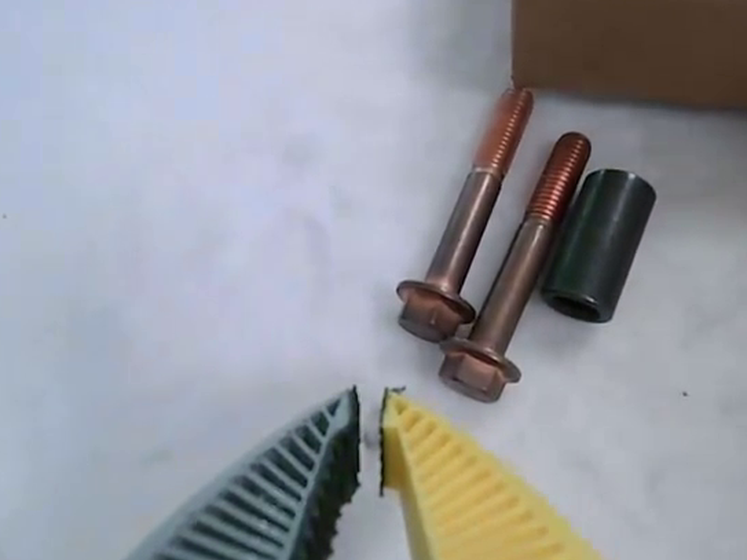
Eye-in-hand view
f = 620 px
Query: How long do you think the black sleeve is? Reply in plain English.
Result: 3.7 cm, roughly.
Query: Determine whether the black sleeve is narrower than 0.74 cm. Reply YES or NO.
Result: NO.
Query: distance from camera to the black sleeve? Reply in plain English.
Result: It's about 14.5 cm away.
